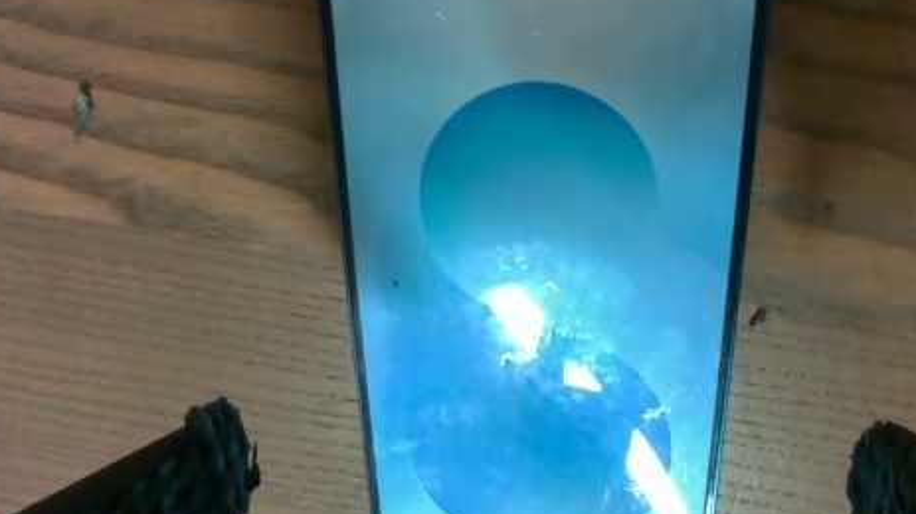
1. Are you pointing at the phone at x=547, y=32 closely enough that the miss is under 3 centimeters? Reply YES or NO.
NO.
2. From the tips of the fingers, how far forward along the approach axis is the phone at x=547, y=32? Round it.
4 centimeters ahead.
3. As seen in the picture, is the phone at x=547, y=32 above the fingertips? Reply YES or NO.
YES.
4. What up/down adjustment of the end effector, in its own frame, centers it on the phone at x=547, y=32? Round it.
Shift 6 centimeters up.
